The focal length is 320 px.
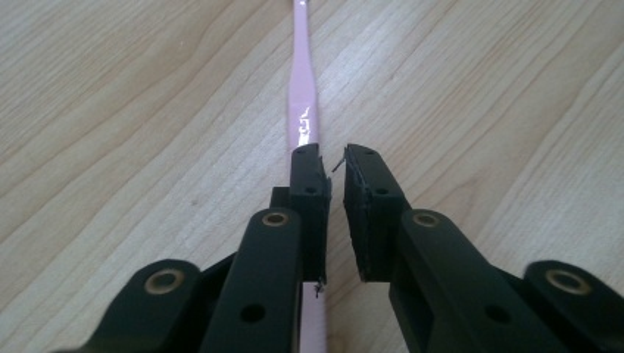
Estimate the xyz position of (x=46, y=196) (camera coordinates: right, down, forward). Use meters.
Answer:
(-0.105, 0.008, 0.125)

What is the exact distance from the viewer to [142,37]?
13.7 centimetres

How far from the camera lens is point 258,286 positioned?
5.7 cm

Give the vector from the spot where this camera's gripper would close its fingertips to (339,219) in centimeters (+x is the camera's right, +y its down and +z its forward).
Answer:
(0.1, 1.5, 1.3)

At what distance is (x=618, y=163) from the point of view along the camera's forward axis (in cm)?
13.4

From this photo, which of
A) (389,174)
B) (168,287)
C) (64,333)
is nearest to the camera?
(168,287)

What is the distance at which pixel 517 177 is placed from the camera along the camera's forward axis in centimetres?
13.2

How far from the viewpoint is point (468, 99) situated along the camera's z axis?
137mm

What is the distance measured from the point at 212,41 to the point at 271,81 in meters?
0.03

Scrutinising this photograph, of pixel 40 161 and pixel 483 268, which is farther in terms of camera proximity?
pixel 40 161

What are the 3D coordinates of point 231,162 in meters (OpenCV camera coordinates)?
(-0.032, -0.006, 0.129)

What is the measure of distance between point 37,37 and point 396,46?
0.509ft

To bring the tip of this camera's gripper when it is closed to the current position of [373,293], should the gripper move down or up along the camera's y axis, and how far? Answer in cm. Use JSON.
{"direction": "down", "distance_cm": 4.3}

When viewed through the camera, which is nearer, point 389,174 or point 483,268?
point 483,268

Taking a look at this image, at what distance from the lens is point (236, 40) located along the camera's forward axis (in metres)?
0.14

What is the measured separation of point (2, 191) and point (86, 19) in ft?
0.26

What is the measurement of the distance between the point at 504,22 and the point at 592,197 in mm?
85

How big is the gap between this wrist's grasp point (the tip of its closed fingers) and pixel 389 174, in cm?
2.4

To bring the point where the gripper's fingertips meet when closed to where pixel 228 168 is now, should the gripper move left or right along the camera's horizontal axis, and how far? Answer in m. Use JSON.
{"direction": "left", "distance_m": 0.043}

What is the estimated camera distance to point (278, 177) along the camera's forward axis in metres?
0.13

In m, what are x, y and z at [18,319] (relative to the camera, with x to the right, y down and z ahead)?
(-0.108, 0.053, 0.117)

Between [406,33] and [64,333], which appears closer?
[64,333]

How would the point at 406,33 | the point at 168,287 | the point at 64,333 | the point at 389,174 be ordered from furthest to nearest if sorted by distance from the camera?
1. the point at 406,33
2. the point at 64,333
3. the point at 389,174
4. the point at 168,287

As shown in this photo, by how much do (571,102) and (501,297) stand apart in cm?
12.9

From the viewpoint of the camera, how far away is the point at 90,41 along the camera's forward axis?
13.6cm

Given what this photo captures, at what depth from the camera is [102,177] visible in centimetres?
12.6

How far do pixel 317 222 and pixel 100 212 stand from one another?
0.308 ft
